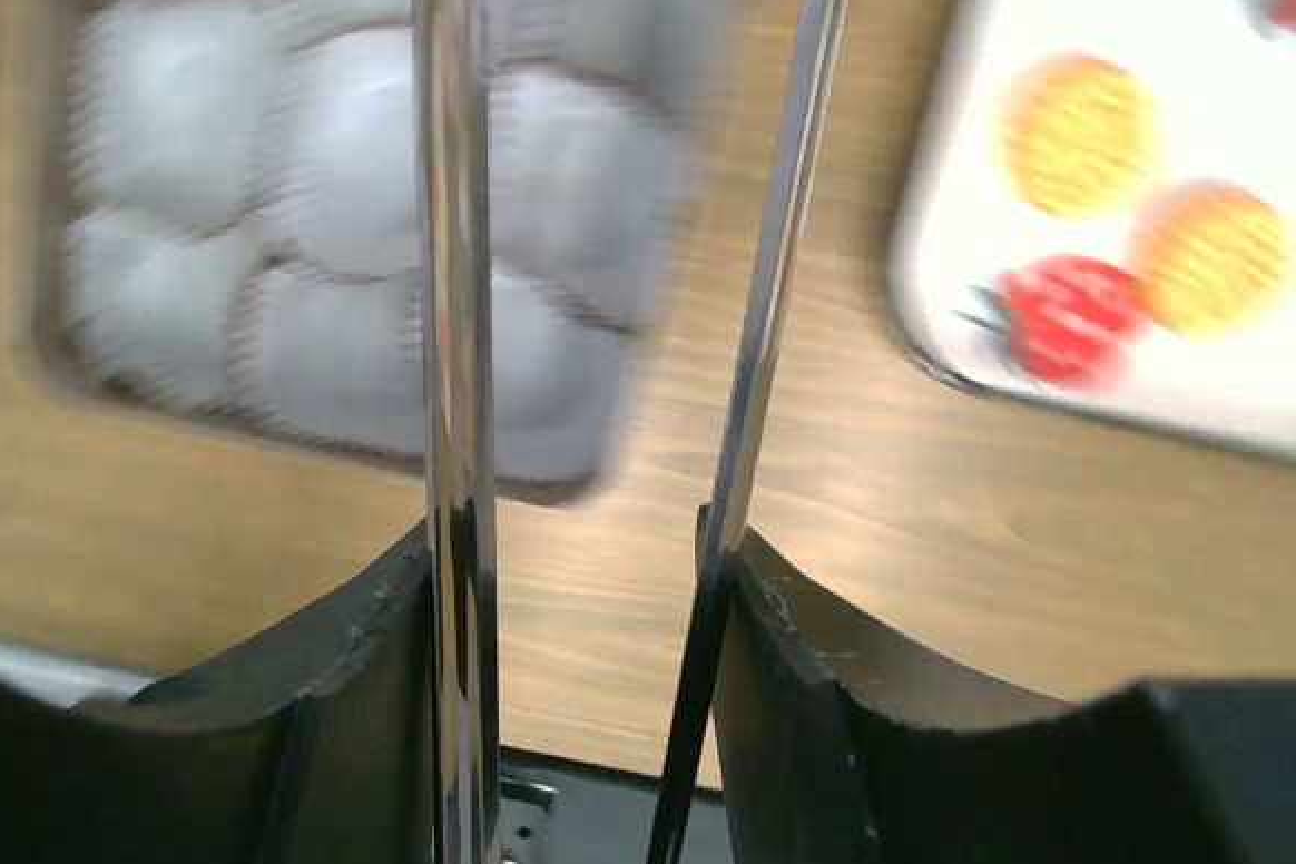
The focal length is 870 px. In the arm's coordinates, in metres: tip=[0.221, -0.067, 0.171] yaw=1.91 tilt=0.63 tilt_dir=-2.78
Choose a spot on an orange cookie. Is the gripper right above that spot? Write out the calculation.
Orange cookie: pixel (1214, 248)
Spot straight below the gripper: (591, 374)
Gap right in the image ~ 0.205 m
Gap up in the image ~ 0.038 m
Image right, in the arm's axes = (cos(yaw), sin(yaw)) = (cos(1.91), sin(1.91)) = (-0.333, 0.943)
Image up, in the arm's axes = (-sin(yaw), cos(yaw)) = (-0.943, -0.333)
Move = gap right * image right + gap up * image up = 0.205 * (-0.333, 0.943) + 0.038 * (-0.943, -0.333) = (-0.104, 0.181) m
Target = tip + move = (0.221, -0.067) + (-0.104, 0.181) = (0.117, 0.114) m
Distance to move = sqrt((-0.104)**2 + 0.181**2) = 0.209 m
Lined up (within 0.02 m)? 0.209 >= 0.02, so no
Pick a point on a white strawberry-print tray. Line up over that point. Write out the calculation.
White strawberry-print tray: pixel (1090, 254)
Spot straight below the gripper: (591, 374)
Gap right in the image ~ 0.170 m
Gap up in the image ~ 0.035 m
Image right, in the arm's axes = (cos(yaw), sin(yaw)) = (cos(1.91), sin(1.91)) = (-0.333, 0.943)
Image up, in the arm's axes = (-sin(yaw), cos(yaw)) = (-0.943, -0.333)
Move = gap right * image right + gap up * image up = 0.170 * (-0.333, 0.943) + 0.035 * (-0.943, -0.333) = (-0.090, 0.149) m
Target = tip + move = (0.221, -0.067) + (-0.090, 0.149) = (0.131, 0.082) m
Distance to move = sqrt((-0.090)**2 + 0.149**2) = 0.174 m
Lined up already (within 0.02 m)? 0.174 >= 0.02, so no
